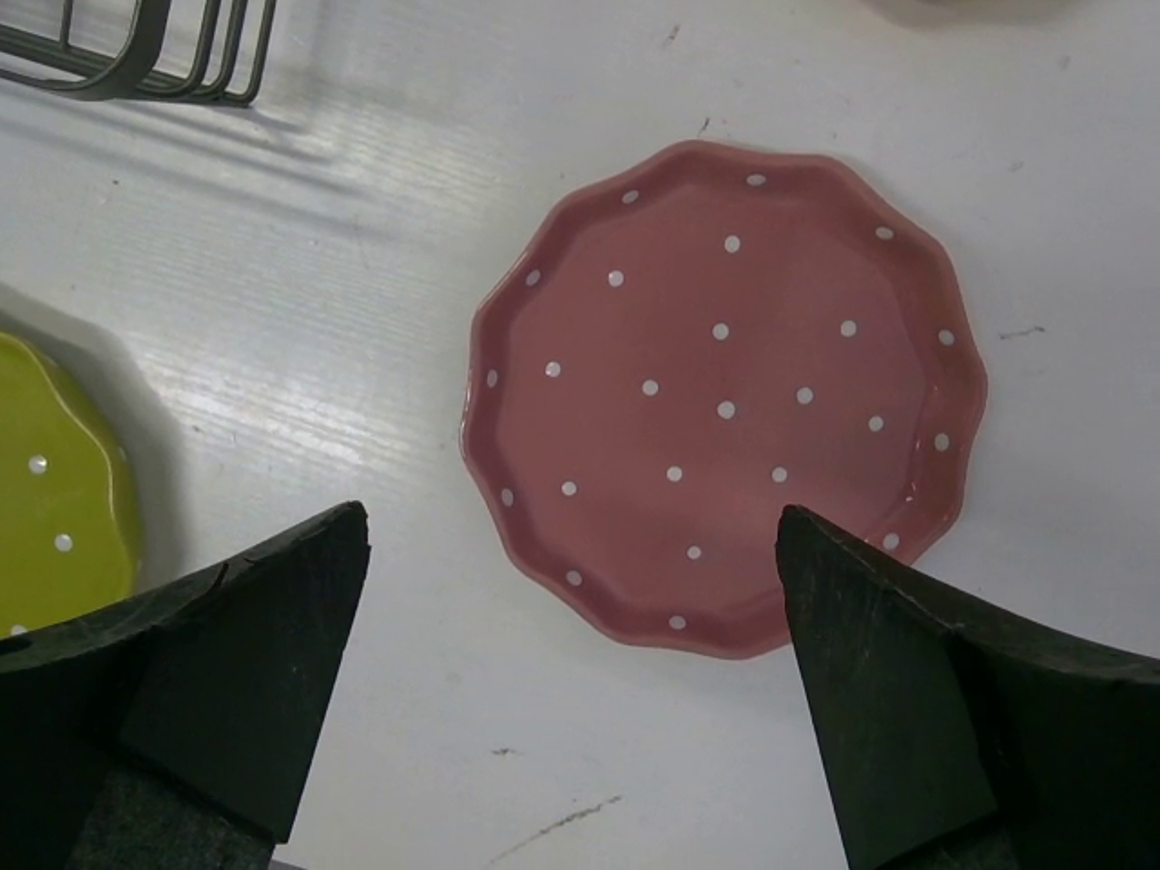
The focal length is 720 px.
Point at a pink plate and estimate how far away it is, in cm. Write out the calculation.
Location: (725, 390)
Endpoints: (490, 509), (957, 285)
Span in the image = √((957 − 490)² + (509 − 285)²) = 518 px
True span ≈ 19.4 cm
Depth = focal length × true span / span in the image = 720 × 19.4 / 518 = 27.0 cm
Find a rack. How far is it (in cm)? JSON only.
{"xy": [145, 55], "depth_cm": 17.5}
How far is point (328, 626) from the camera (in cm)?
12.8
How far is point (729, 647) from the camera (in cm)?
28.9
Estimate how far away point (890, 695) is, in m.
0.092
